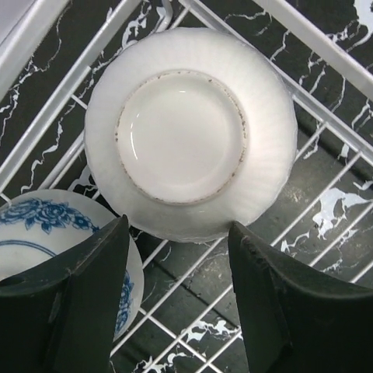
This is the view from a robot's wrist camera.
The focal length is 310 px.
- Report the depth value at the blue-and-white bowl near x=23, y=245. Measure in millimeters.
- 156 mm.
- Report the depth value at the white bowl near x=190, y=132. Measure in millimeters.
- 133 mm.
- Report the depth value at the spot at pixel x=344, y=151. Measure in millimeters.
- 223 mm.
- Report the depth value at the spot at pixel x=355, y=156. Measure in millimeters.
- 223 mm.
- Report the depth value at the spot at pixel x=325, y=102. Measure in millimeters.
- 219 mm.
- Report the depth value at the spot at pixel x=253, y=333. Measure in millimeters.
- 98 mm.
